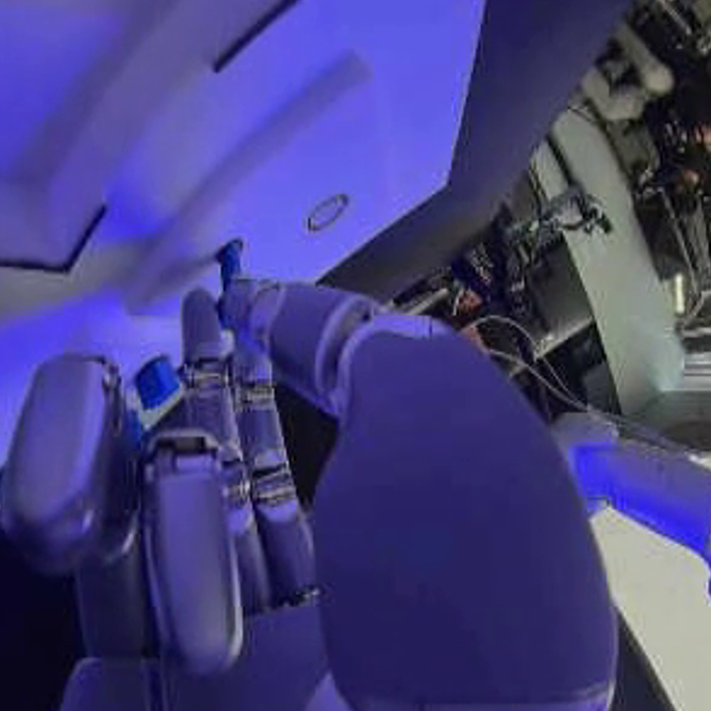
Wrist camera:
Query: Camera distance of point (207,188)? I need it in centimetres. Return JSON.
Result: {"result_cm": 9.1}
Query: Is the camera more than 10 centimeters away from point (464,107)? Return JSON.
Result: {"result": true}
Query: Distance from point (464,107) to point (294,66)? I need it in centimetres. Return JSON.
Result: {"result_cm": 11.2}
Query: Please tell me the depth of point (258,268) as seen from the camera. I need it in centimetres. Return JSON.
Result: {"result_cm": 16.0}
Query: Could you check if point (95,178) is closer to the camera than 2 centimeters? Return JSON.
Result: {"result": false}
